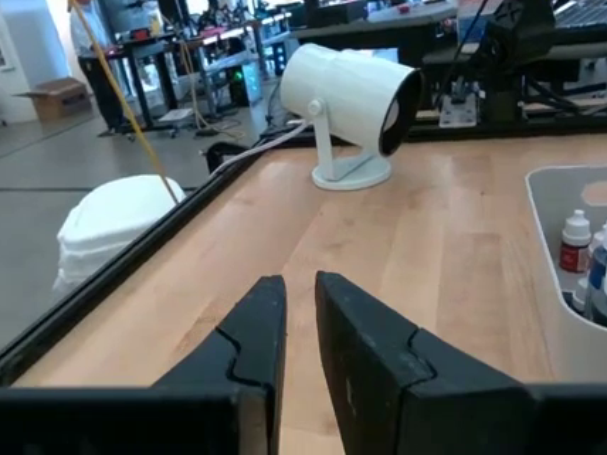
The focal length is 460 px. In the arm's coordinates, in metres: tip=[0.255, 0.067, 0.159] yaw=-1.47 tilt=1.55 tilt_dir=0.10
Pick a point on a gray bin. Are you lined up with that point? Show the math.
Gray bin: at (597, 355)
Where the gripper would land if it went straight down: below the picture
Error right in the picture ≈ 0.130 m
Error up in the picture ≈ 0.073 m
Picture right, in the arm's axes = (cos(yaw), sin(yaw)) = (cos(-1.47), sin(-1.47)) = (0.101, -0.995)
Picture up, in the arm's axes = (-sin(yaw), cos(yaw)) = (0.995, 0.101)
Move = error right · picture right + error up · picture up = 0.130 · (0.101, -0.995) + 0.073 · (0.995, 0.101) = (0.086, -0.122) m
New position = tip + move = (0.255, 0.067) + (0.086, -0.122) = (0.341, -0.055) m
Distance to move = √(0.086² + (-0.122)²) = 0.149 m
Lined up (within 0.02 m)? 0.149 ≥ 0.02, so no
